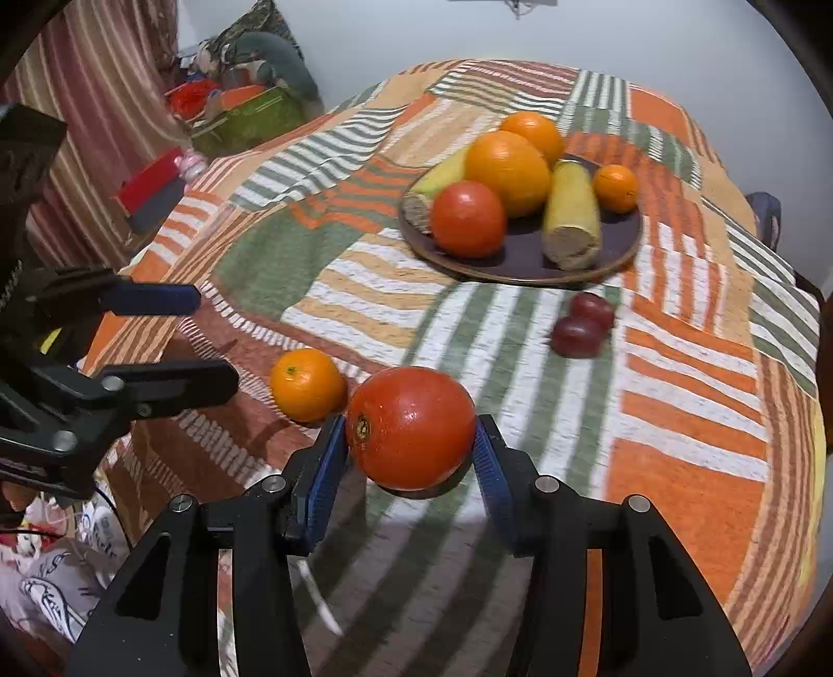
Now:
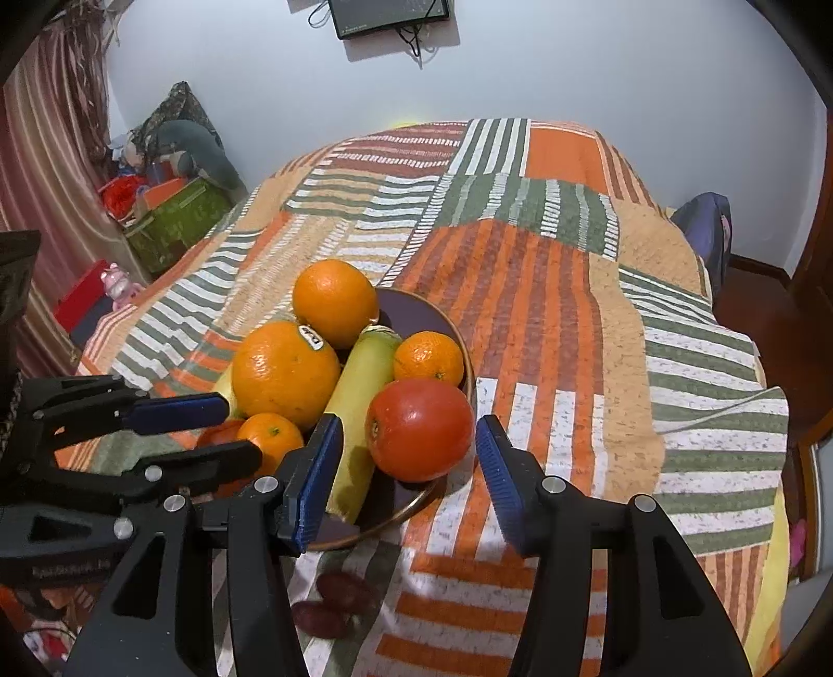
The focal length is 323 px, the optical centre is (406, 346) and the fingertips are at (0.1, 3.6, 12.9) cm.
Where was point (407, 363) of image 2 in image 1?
[611, 178]
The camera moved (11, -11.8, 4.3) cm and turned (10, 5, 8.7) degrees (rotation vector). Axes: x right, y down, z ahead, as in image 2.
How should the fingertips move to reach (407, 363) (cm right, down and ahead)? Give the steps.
Same point in image 1: (611, 178)
Lens distortion: too large to triangulate
Estimated depth: about 16.2 cm
Right of the camera = (x - centre x) * depth / focal length = (407 - 406) * 16.2 / 323 = 0.1 cm
Down from the camera = (y - centre y) * depth / focal length = (363 - 346) * 16.2 / 323 = 0.9 cm
Offset = (right, down, depth) - fingertips = (0.1, 0.9, 16.2) - (0.1, 3.6, 12.9) = (0.0, -2.7, 3.3) cm
Would closing now pinch that exact spot? no
